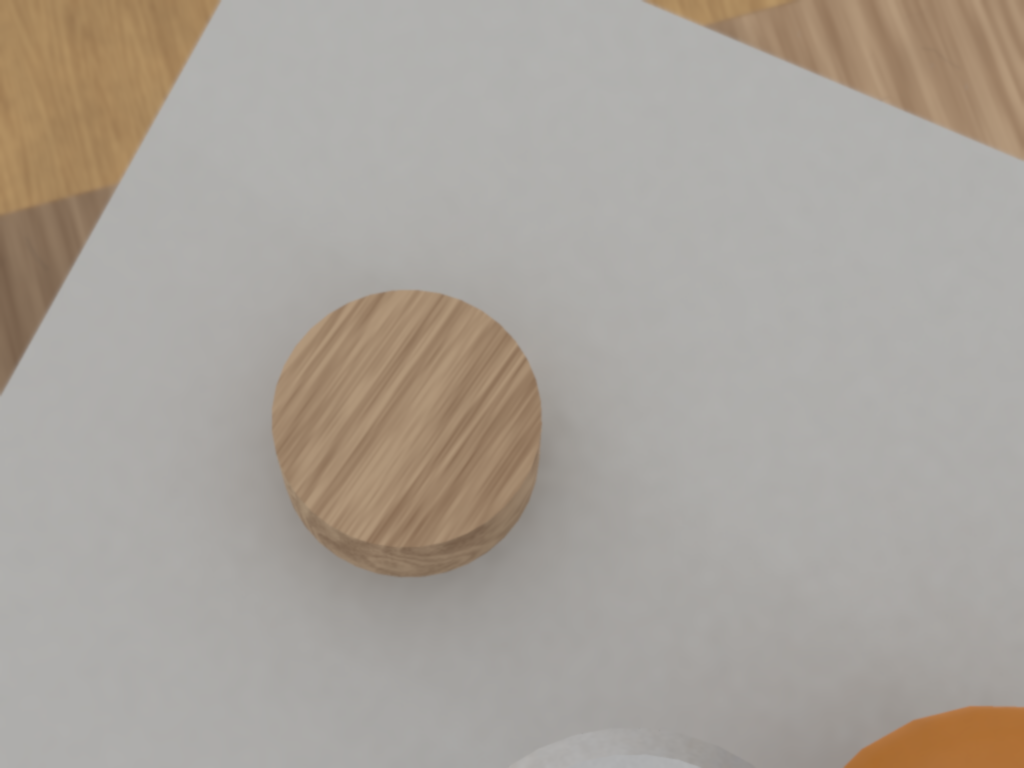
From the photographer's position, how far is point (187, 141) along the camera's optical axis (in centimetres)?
47.5

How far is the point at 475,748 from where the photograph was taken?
43.9 centimetres

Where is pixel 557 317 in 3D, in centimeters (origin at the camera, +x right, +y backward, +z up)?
(0.9, -46.4, 1.2)

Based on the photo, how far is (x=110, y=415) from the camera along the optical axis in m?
0.46

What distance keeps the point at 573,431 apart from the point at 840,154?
76mm

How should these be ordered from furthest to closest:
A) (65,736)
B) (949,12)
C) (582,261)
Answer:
(949,12) > (582,261) > (65,736)

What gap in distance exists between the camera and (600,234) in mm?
470

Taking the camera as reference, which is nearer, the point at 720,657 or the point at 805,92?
the point at 720,657

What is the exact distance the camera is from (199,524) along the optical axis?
17.76 inches

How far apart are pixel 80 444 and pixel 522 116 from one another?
0.344 feet

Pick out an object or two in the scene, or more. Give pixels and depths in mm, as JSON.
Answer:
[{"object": "cylinder", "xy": [408, 432], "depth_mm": 434}]

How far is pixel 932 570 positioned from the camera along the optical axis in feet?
1.48

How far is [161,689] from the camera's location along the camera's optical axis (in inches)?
17.38

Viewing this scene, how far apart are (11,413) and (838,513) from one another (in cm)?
15.3

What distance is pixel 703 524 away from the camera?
1.483 feet

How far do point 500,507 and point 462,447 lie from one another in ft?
0.04

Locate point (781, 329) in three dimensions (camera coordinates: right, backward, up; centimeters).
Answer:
(5.0, -46.4, 1.0)

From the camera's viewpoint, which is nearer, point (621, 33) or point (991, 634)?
point (991, 634)
